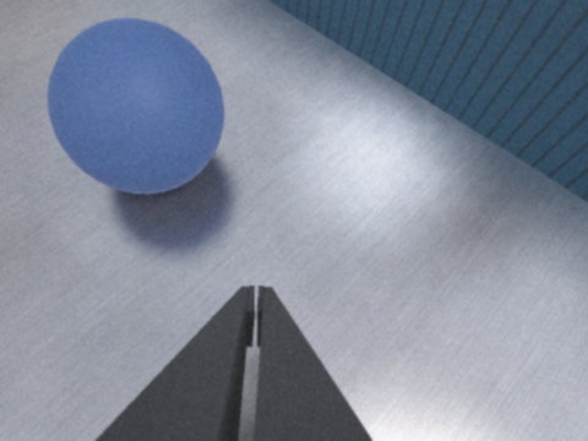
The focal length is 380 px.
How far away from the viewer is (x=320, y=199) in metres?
0.18

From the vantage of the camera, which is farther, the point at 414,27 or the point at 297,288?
the point at 414,27

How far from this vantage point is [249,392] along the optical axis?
0.468 feet

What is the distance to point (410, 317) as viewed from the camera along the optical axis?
161 mm

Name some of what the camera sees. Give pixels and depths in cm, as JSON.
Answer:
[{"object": "ball", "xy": [135, 105], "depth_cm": 12.5}]

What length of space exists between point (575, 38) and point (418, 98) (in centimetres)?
24.8

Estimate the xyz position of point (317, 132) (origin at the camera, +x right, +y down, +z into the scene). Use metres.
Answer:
(0.013, -0.047, 0.205)

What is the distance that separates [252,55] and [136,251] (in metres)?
0.14

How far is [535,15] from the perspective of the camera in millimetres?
369

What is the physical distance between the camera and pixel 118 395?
0.14 m

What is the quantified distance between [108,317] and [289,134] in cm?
12.6

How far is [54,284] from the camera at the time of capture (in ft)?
0.51

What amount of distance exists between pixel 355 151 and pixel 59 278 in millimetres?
154

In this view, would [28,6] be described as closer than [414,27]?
Yes

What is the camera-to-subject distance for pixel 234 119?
205 mm

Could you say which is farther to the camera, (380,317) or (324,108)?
(324,108)

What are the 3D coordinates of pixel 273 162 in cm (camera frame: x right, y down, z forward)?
(-1.1, -3.0, 19.4)

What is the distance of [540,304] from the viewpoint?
0.554 ft
